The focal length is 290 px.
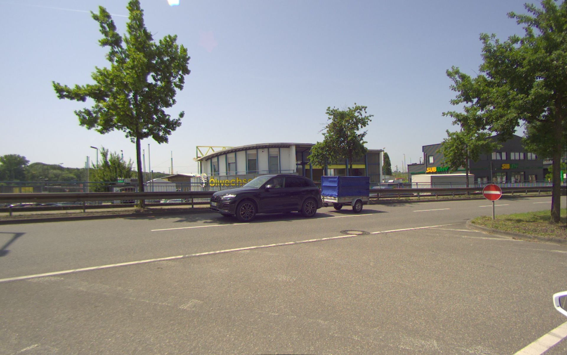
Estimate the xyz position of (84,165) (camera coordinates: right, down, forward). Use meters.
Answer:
(-20.96, -1.42, 30.34)

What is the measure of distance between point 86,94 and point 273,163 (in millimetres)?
20926

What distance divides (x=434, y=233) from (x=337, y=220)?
3.15 metres

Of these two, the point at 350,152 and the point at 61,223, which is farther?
the point at 350,152

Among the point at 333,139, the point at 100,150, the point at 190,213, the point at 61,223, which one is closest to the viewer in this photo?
the point at 61,223

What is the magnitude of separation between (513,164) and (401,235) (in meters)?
48.7

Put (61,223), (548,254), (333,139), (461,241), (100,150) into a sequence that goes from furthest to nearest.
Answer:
1. (100,150)
2. (333,139)
3. (61,223)
4. (461,241)
5. (548,254)

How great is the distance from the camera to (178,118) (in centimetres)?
1265

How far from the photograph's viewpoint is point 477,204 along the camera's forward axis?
17047 millimetres

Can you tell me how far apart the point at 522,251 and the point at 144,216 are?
36.2 ft

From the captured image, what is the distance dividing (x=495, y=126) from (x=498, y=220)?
3.03m

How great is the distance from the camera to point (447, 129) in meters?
24.9

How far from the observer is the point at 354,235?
775 cm

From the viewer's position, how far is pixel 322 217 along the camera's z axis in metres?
11.1

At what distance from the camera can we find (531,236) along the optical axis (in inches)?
306

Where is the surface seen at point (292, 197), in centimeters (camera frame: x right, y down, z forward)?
(27, 65, 1127)

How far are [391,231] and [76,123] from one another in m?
11.4

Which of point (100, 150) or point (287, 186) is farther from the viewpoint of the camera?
point (100, 150)

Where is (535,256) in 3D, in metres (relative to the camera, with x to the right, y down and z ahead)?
(4.99, 1.48, 5.82)

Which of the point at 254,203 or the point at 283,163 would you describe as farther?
the point at 283,163

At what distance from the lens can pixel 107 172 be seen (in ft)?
97.0

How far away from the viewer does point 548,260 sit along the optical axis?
560 centimetres

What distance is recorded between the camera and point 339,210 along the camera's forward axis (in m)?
13.4
